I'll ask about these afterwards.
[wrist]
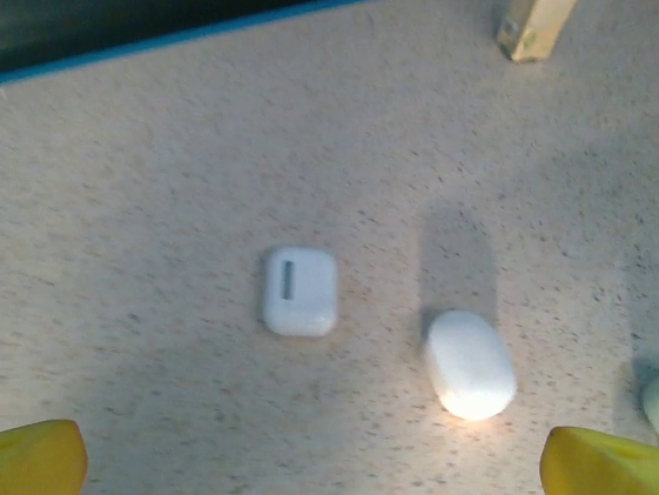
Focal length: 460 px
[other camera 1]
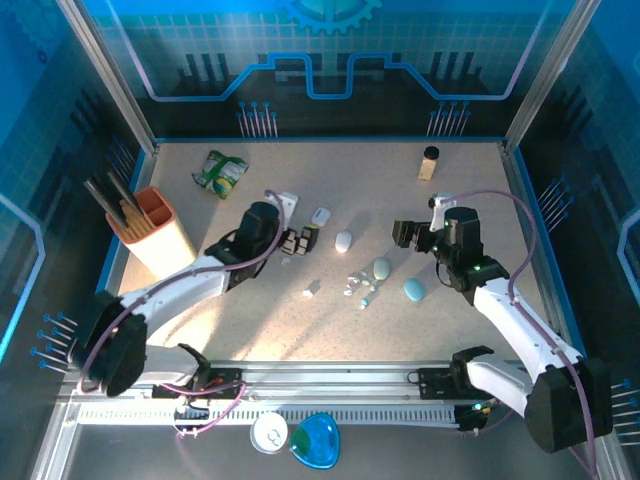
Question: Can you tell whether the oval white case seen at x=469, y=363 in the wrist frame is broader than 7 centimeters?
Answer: No.

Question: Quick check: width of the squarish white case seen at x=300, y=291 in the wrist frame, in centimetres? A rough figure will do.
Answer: 4 centimeters.

